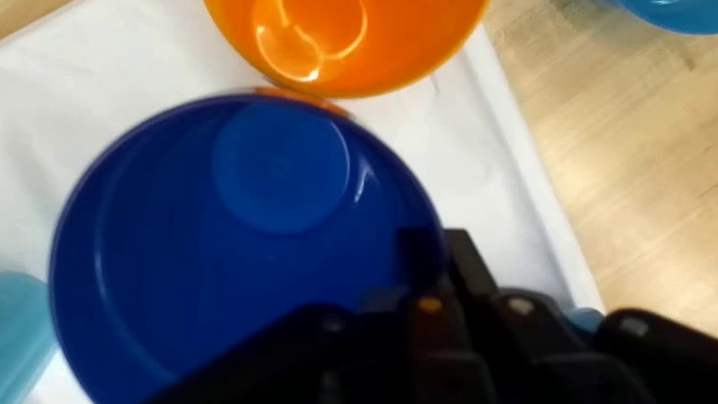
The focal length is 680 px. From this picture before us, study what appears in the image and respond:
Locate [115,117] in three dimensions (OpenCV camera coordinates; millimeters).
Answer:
(-126, -44, 343)

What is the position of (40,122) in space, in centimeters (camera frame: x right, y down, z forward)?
(-16.3, -4.1, 33.7)

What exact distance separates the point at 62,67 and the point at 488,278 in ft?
0.893

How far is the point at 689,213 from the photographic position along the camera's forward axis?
0.391 metres

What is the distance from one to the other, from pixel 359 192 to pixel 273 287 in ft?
0.136

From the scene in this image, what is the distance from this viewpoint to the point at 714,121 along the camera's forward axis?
0.381 meters

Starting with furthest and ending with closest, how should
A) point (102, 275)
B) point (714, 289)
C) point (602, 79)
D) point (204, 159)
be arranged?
point (714, 289), point (602, 79), point (204, 159), point (102, 275)

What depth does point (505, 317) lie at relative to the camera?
125mm

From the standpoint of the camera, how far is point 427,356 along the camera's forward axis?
4.08 inches

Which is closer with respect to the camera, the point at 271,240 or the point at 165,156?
the point at 165,156

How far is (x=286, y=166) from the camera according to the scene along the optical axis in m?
0.214

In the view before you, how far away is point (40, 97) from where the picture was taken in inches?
13.15

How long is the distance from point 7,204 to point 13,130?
0.039 m

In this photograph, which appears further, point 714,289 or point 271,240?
point 714,289

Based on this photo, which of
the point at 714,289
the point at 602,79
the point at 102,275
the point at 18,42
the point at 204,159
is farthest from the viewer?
the point at 714,289

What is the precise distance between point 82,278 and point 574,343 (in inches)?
5.04

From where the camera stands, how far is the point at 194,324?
0.206 meters

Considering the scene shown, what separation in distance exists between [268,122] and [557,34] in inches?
8.46

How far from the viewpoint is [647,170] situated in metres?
0.383

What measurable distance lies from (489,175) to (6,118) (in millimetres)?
254

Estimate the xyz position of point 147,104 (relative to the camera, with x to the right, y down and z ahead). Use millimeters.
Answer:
(-109, -50, 344)

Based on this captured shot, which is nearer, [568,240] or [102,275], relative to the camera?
[102,275]

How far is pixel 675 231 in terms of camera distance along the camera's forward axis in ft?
1.286
